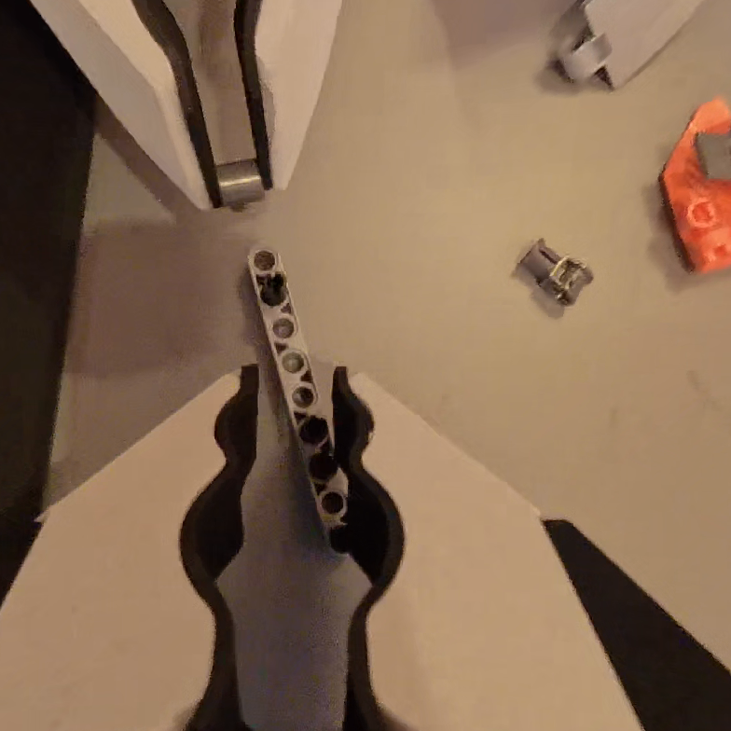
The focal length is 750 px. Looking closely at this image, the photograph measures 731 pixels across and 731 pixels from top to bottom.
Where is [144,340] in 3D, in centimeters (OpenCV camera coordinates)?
(-5.2, -0.4, 17.0)

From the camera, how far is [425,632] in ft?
0.254

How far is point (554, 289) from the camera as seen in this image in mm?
185

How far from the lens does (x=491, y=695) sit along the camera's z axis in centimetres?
7.1

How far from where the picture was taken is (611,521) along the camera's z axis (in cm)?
17.7

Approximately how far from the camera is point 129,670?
6.9cm

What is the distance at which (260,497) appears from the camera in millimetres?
166

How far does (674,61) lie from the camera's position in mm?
206

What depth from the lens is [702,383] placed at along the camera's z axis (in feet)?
0.615

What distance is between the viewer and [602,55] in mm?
194
